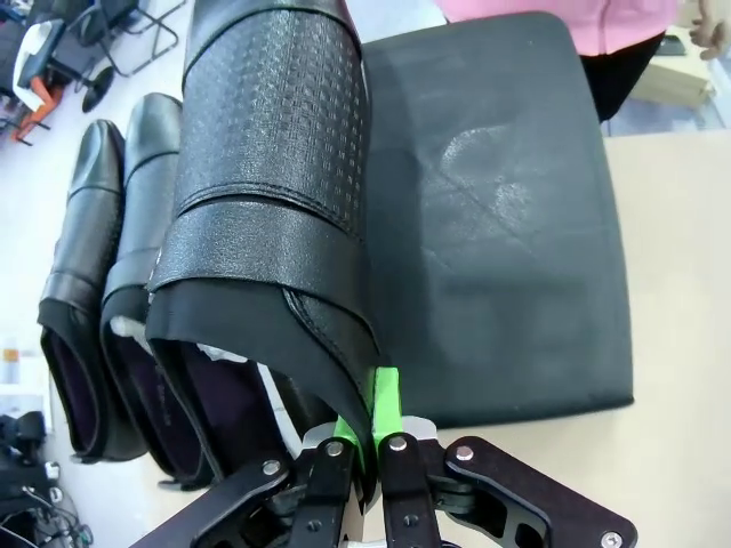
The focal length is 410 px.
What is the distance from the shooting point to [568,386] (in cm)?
22.4

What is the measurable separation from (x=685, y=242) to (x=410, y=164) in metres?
0.23

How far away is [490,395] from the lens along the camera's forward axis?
23.9cm

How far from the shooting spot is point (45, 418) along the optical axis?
1.85 meters

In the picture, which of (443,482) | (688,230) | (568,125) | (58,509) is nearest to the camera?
(443,482)

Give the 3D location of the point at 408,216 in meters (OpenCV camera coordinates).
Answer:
(0.025, -0.038, 0.245)

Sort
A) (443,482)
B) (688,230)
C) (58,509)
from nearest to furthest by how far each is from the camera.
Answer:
1. (443,482)
2. (688,230)
3. (58,509)

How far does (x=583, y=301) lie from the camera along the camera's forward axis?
0.22 meters

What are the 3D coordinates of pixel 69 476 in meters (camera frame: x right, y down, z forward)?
(-1.704, 1.122, 1.737)

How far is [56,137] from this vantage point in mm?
2277

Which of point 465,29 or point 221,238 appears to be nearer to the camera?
point 221,238

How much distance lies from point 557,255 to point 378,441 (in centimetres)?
16.6

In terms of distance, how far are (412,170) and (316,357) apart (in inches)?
6.49

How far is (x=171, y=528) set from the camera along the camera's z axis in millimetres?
74

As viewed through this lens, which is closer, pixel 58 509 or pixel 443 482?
pixel 443 482

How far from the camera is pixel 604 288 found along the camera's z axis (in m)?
0.21

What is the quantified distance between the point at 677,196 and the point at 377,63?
0.857ft

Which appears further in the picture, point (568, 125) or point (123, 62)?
point (123, 62)

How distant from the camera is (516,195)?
0.737 ft

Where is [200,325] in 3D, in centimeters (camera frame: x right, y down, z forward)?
(-4.3, 1.2, 10.0)

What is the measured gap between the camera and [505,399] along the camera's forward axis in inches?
9.31

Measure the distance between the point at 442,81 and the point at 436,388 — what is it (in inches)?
7.46

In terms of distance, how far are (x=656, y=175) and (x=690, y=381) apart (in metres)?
0.17
